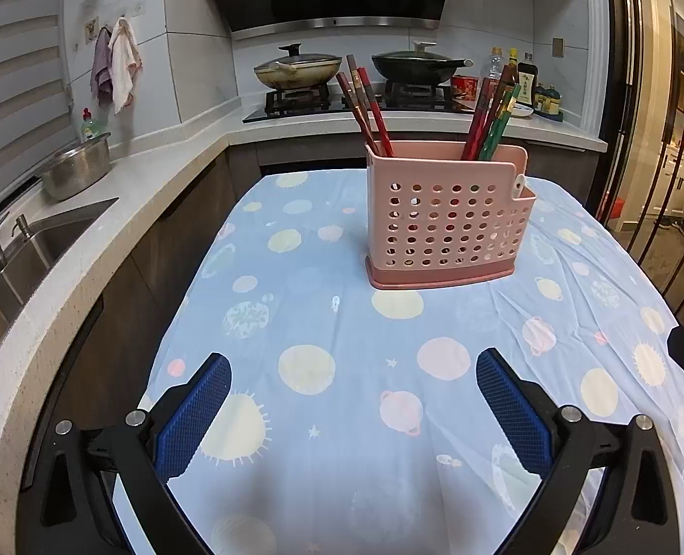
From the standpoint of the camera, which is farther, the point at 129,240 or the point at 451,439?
the point at 129,240

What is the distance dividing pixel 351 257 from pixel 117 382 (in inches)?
15.68

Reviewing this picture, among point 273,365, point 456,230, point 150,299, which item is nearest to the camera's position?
point 273,365

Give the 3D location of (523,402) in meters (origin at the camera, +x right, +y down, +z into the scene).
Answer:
(0.055, 0.039, 0.074)

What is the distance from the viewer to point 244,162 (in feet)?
2.69

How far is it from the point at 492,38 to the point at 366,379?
60.93 inches

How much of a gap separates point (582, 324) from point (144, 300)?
0.64m

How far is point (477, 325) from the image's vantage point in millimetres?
280

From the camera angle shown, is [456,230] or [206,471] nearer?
[206,471]

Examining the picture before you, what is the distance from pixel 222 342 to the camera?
0.28 m

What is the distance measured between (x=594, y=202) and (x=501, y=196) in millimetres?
1093

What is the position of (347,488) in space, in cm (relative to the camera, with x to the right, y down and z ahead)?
(0.2, 15.0, 17.7)

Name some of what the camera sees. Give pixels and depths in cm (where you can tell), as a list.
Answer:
- steel pot (76, 169)
- pink perforated utensil holder (444, 220): 27.3 cm
- sink (17, 260)
- blue patterned tablecloth (331, 338): 28.0 cm

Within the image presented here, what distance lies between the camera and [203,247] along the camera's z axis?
0.67 meters

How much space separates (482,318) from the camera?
0.934 ft

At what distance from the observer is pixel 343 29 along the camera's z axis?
97.2 cm

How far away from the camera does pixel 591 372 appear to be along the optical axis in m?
0.21

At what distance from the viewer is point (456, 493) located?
0.538 feet
